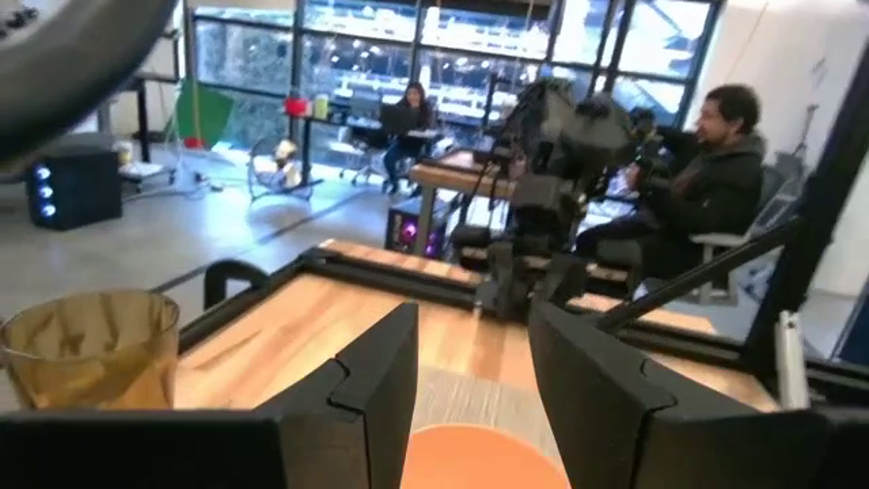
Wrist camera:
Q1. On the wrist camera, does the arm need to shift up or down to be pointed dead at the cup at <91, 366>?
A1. Direction: down.

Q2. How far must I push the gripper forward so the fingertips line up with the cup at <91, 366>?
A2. 111 millimetres from the fingertips.

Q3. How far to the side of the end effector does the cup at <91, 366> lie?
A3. Looks like 206 millimetres to the left.

